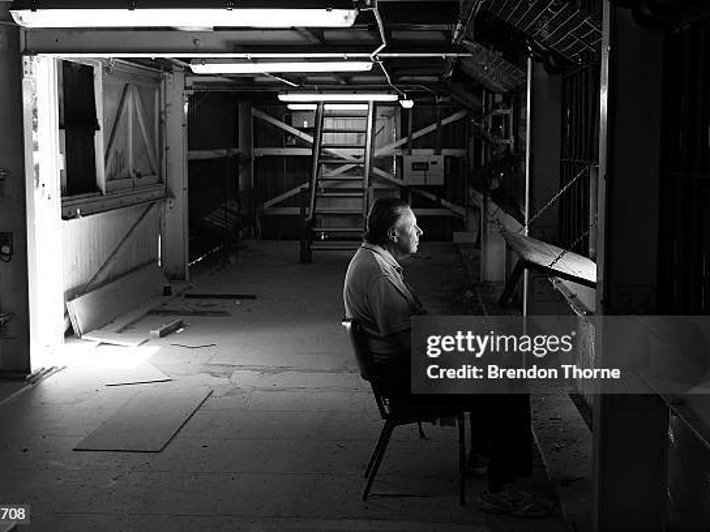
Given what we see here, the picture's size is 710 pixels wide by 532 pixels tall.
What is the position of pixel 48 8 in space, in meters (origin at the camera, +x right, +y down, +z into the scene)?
(-1.78, -1.50, 5.89)

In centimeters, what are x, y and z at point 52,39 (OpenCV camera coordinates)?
(-228, -171, 764)

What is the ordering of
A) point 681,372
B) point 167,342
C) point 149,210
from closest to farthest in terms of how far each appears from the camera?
point 681,372 < point 167,342 < point 149,210

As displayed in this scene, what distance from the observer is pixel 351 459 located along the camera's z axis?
5821mm

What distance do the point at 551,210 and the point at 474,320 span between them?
2.56 metres

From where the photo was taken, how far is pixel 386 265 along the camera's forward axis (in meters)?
5.11

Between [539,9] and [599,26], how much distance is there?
83cm

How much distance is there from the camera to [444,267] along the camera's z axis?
14811mm

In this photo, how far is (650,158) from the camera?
170 inches

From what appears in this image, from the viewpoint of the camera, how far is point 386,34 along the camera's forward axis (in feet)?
27.2

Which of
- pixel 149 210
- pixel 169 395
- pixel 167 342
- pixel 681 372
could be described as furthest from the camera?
pixel 149 210

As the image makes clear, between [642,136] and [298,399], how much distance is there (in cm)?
367

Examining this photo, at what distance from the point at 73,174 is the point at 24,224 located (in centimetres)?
219

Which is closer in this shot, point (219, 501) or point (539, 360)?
point (219, 501)

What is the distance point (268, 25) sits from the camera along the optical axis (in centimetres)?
589

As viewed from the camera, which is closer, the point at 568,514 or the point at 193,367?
the point at 568,514

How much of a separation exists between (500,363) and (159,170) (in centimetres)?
674

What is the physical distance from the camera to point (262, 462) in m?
5.78

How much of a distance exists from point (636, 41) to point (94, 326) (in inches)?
266

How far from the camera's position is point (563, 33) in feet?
20.5

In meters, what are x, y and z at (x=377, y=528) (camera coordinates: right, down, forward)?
(0.11, 1.23, 4.74)

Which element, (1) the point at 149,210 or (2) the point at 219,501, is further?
(1) the point at 149,210

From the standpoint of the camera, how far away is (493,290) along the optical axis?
12.0 m
